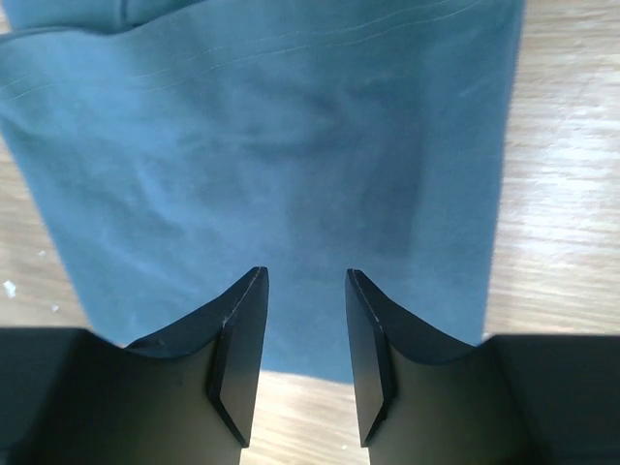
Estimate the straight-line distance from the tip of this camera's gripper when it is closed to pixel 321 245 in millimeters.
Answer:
36

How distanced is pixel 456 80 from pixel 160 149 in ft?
0.452

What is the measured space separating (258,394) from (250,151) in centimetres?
18.2

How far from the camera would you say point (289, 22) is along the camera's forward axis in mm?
140

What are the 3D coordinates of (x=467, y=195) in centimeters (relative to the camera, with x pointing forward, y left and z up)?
(15.2, -6.3, 1.5)

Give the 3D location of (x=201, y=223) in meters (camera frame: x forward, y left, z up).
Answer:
(0.199, 0.058, 0.005)

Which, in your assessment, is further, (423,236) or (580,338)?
(423,236)

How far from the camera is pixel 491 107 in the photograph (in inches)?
5.41

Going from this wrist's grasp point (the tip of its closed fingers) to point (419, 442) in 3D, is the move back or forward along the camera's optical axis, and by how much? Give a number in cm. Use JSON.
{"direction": "back", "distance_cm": 9.1}

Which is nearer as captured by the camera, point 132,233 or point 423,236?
point 423,236

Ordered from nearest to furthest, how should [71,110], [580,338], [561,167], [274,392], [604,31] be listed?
[580,338], [604,31], [561,167], [71,110], [274,392]

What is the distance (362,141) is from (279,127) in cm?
3.6

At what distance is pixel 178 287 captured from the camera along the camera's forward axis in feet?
0.708

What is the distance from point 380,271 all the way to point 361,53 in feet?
0.307

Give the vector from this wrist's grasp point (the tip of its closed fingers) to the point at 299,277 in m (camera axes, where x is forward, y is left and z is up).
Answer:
(0.043, 0.003, -0.005)

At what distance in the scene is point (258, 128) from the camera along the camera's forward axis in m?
0.165

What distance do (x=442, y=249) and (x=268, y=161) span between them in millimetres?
86

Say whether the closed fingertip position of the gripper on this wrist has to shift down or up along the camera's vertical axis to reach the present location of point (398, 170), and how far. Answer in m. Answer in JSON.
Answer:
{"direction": "up", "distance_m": 0.044}

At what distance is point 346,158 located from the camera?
16.1 centimetres

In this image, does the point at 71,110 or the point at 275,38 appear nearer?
the point at 275,38

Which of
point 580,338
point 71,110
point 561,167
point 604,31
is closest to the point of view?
point 580,338

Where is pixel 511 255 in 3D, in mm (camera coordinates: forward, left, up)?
(169, -90, -10)

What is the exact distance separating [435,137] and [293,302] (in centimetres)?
10.7

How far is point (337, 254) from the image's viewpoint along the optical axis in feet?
0.596

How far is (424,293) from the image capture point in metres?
0.173

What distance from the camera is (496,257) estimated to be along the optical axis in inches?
6.75

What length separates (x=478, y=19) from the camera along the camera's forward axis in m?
0.125
